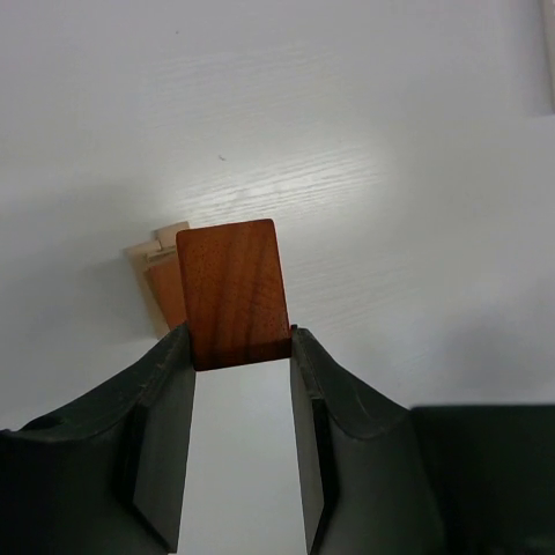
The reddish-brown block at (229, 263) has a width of 0.031 meters.
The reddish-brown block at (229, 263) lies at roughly 0.142 meters from the camera.
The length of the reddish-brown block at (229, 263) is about 0.044 meters.
